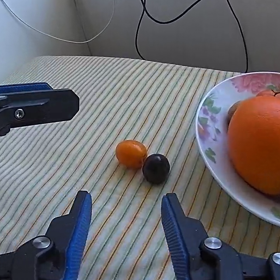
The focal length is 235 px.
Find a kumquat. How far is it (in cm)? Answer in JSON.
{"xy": [131, 153], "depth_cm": 19.6}
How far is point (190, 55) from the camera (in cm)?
48.6
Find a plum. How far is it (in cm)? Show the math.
Position in the image: (155, 168)
Opposite edges: (150, 183), (162, 154)
Apparent span = sqrt((162 - 150)^2 + (183 - 154)^2) = 31 px
Actual span: about 2.6 cm
Distance = focal length * actual span / apparent span = 235 * 2.6 / 31 = 19.7 cm
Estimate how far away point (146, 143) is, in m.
0.223
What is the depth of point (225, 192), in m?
0.167
